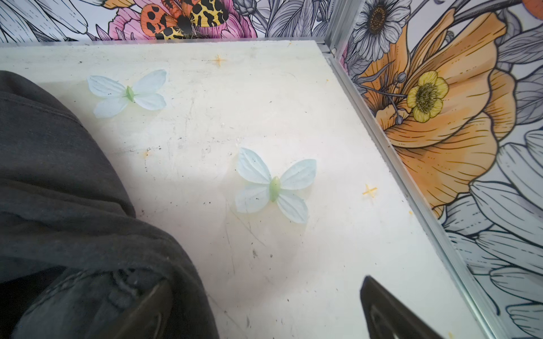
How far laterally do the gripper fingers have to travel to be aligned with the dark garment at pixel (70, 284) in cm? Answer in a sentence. Compared with the fingertips, the dark garment sits off to the side by 10.9 centimetres to the left.
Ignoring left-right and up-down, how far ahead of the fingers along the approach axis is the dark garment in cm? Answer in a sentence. The approach-axis offset between the TCP and the dark garment is 1.0 centimetres.
